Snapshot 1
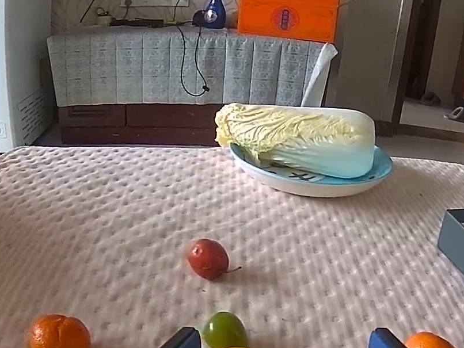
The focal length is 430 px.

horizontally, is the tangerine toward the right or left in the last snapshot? left
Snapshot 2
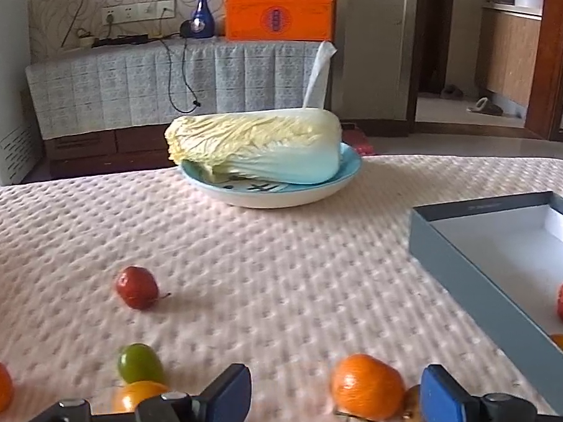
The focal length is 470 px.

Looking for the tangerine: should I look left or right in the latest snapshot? right
